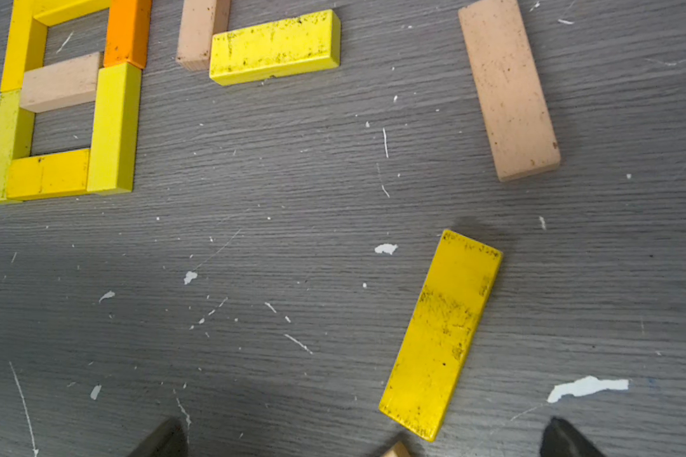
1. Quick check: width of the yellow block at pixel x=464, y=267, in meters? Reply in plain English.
For the yellow block at pixel x=464, y=267, the width is 0.030 m.
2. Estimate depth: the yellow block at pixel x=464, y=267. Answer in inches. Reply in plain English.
From where the picture was taken, the yellow block at pixel x=464, y=267 is about 8.2 in away.
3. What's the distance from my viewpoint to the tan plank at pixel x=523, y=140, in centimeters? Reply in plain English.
In camera coordinates, the tan plank at pixel x=523, y=140 has a depth of 20.6 cm.
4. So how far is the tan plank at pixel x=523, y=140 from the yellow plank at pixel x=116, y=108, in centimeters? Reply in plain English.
A straight line from the tan plank at pixel x=523, y=140 to the yellow plank at pixel x=116, y=108 would be 28.8 cm long.
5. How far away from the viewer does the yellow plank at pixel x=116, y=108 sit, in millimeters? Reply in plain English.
Seen from the camera, the yellow plank at pixel x=116, y=108 lies at a depth of 317 mm.
